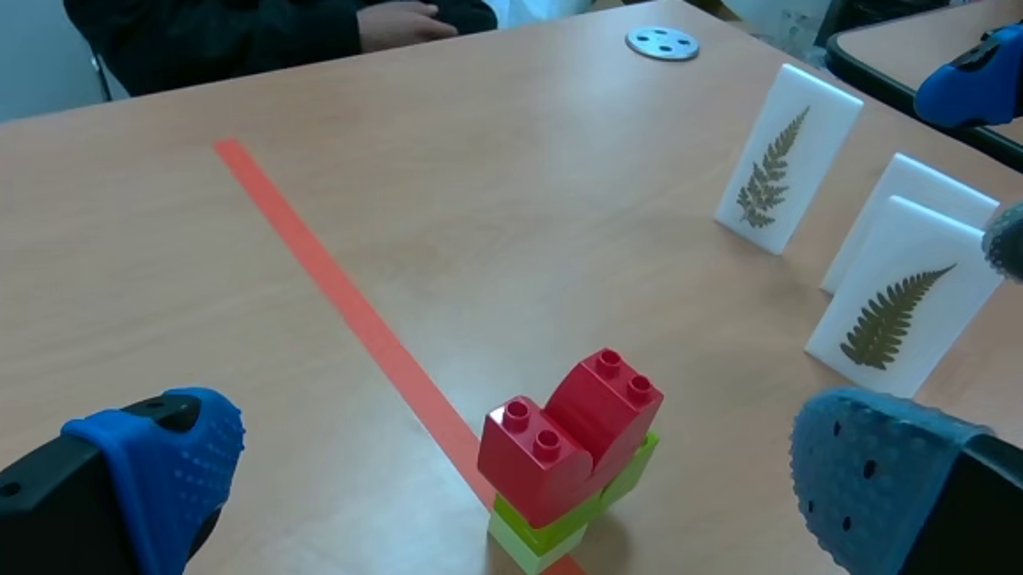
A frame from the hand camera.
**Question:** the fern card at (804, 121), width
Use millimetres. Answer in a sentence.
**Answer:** Width-wise, the fern card at (804, 121) comes in at 53 mm.

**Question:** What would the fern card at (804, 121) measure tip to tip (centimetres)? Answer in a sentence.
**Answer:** In real life, the fern card at (804, 121) is about 11.0 cm long.

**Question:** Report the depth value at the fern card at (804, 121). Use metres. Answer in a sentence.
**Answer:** Looking through the camera, the fern card at (804, 121) is about 0.434 m away.

